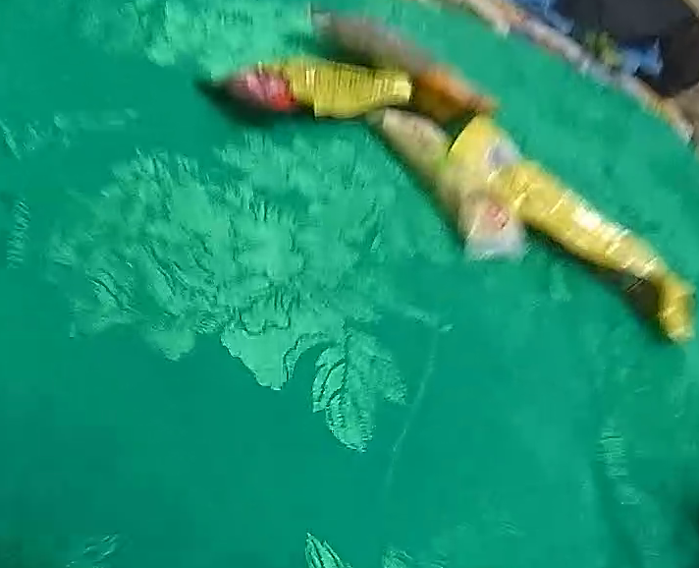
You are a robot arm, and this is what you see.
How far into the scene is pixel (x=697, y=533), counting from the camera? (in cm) 22.9 centimetres
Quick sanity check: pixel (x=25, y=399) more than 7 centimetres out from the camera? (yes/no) yes
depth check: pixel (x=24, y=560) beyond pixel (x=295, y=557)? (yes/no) no
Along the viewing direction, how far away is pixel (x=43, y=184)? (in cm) 21.1 centimetres
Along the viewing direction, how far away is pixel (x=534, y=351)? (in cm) 25.4 centimetres
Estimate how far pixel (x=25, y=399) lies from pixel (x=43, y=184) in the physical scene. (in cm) 9.8 centimetres
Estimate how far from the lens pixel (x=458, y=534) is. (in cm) 17.8 centimetres
